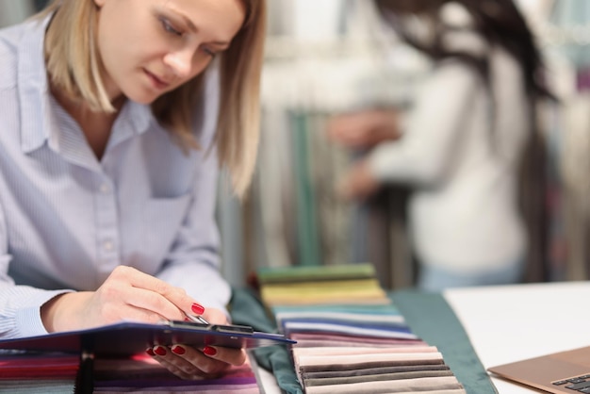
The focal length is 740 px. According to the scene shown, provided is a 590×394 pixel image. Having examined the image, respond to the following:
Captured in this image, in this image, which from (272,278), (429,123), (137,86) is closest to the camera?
(137,86)

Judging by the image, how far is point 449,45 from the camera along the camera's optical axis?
2.31 meters

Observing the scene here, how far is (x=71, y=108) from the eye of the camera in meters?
1.23

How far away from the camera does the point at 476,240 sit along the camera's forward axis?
234 cm

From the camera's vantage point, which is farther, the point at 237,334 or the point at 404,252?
the point at 404,252

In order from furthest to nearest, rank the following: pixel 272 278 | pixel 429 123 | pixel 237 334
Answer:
pixel 429 123 > pixel 272 278 > pixel 237 334

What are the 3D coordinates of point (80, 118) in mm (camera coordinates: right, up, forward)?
(-361, 133, 1250)

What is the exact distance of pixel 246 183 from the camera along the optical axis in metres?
1.35

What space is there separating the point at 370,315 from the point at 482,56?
49.7 inches

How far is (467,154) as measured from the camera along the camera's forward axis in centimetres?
234

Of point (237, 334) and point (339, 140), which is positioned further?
point (339, 140)

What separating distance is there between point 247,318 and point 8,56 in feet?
1.95

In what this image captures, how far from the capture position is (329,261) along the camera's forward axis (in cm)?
244

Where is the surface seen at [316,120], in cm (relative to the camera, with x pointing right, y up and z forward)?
(7, 25, 238)

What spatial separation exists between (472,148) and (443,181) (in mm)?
137

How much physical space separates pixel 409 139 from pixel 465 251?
1.30ft

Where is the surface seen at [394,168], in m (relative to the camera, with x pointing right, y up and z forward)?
(0.32, 0.09, 2.36)

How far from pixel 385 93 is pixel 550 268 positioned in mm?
819

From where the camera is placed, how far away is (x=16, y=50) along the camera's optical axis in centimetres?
118

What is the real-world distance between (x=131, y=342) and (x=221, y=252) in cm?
140

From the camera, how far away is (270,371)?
1.13 meters

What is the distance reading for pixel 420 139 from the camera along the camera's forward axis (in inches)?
91.4

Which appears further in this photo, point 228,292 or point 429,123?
point 429,123
